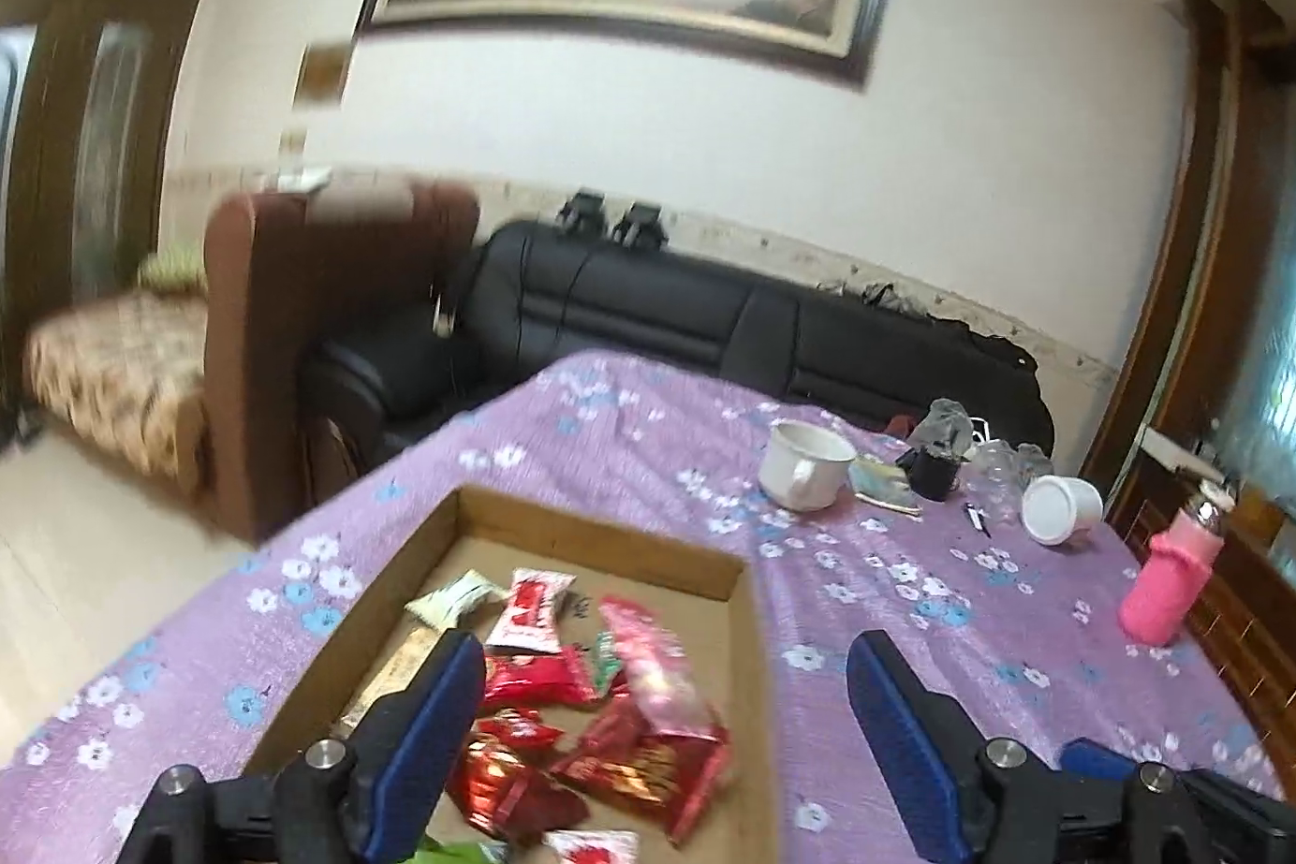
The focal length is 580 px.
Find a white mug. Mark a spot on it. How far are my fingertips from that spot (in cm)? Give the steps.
Where the fingertips would meet: at (665, 632), depth ≈ 13.1 cm
White mug: at (801, 467), depth ≈ 48.8 cm
Forward = object depth - fingertip depth = 48.8 - 13.1 = 35.7 cm
Right of the fingertips ≈ 11.6 cm
Down from the fingertips ≈ -4.7 cm
Total distance = sqrt(forward^2 + right^2 + down^2) = sqrt(35.7^2 + 11.6^2 + (-4.7)^2) = 37.8 cm
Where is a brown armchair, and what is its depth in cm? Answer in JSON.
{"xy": [240, 335], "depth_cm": 97.8}
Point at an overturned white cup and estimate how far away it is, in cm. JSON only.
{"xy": [1061, 510], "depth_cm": 57.3}
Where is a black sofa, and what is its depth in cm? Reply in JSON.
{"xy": [765, 315], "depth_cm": 152.0}
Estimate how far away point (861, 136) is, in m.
1.46
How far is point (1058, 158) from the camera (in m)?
1.34
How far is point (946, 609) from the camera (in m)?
0.43
